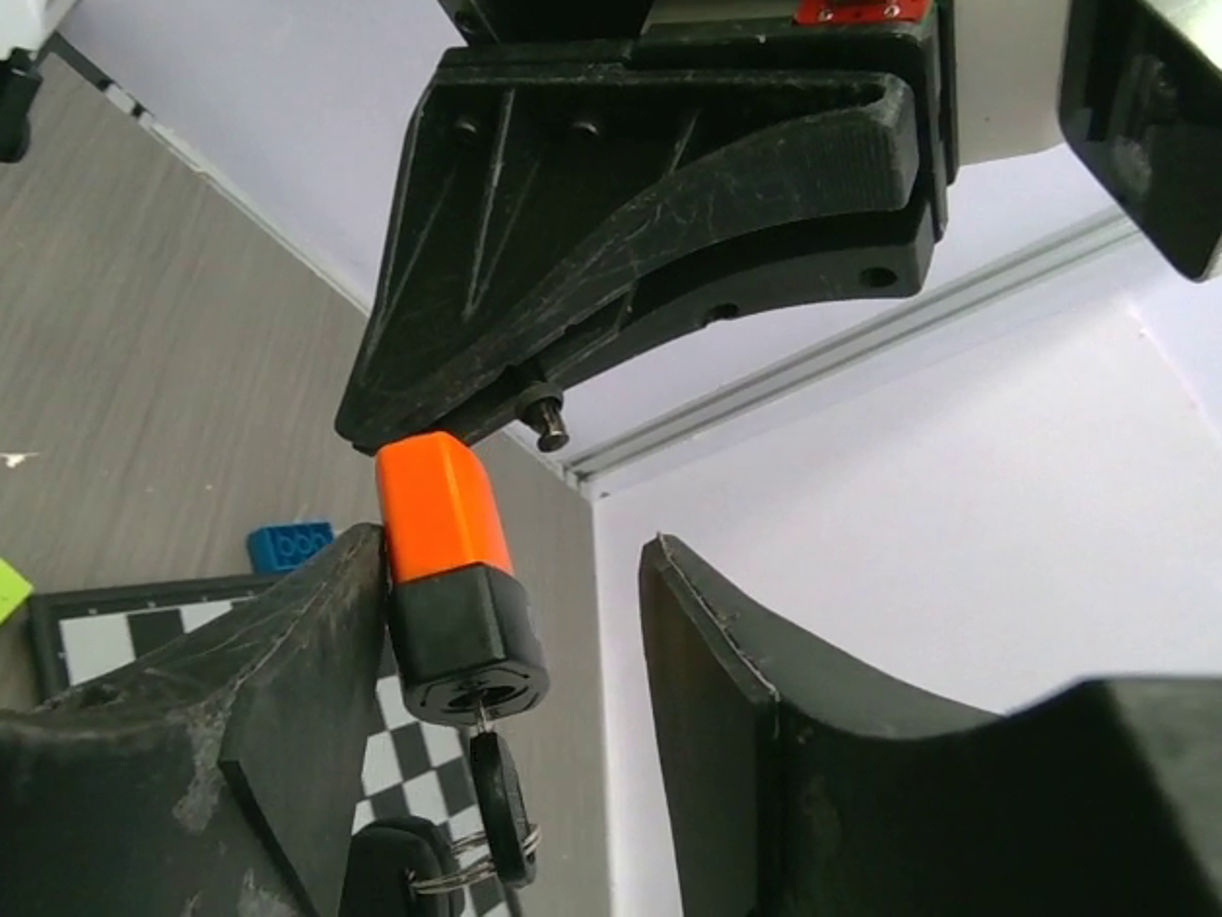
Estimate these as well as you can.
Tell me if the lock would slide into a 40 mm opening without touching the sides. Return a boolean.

true

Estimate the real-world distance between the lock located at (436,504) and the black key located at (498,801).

They're about 48 mm apart.

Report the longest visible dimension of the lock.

I'd say 49 mm.

